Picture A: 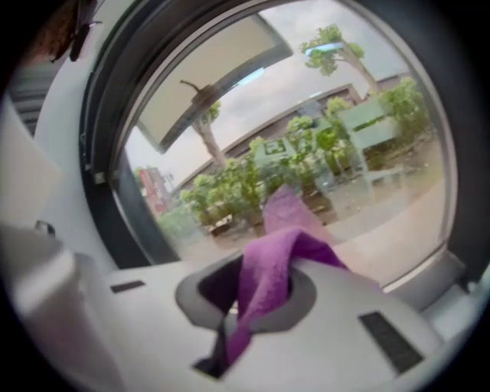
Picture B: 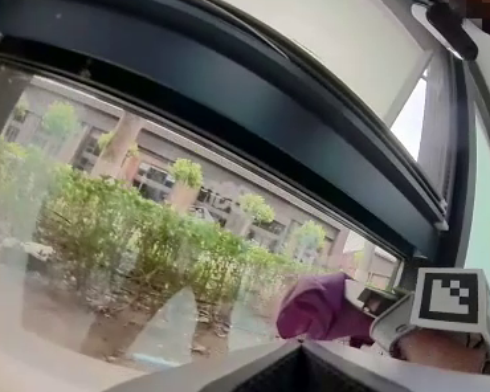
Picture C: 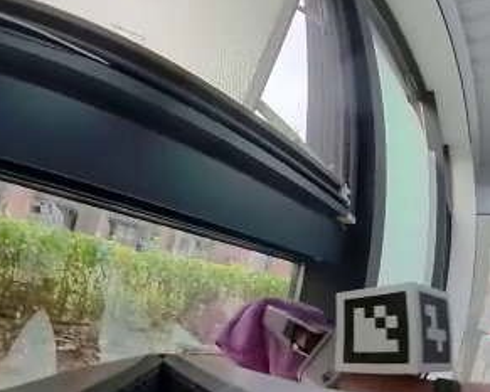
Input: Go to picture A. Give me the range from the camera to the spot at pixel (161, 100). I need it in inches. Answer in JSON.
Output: {"value_in": 14.6}
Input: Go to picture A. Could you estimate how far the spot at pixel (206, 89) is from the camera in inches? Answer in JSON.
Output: {"value_in": 13.4}
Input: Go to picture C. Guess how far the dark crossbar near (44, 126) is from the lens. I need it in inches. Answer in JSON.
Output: {"value_in": 5.3}
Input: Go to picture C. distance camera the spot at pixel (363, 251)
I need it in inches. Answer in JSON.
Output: {"value_in": 16.5}
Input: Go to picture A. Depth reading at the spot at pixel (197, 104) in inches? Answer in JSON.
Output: {"value_in": 15.0}
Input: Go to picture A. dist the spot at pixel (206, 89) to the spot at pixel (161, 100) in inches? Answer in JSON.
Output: {"value_in": 9.4}
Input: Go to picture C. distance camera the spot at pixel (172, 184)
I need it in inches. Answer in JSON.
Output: {"value_in": 8.2}
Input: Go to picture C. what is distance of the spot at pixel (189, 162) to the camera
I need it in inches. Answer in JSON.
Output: {"value_in": 8.7}
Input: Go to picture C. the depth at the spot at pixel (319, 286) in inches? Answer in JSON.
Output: {"value_in": 17.7}
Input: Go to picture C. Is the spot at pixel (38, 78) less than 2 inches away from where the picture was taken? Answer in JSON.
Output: {"value": false}
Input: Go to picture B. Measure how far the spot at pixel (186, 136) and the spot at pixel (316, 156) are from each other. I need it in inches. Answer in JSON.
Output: {"value_in": 6.0}
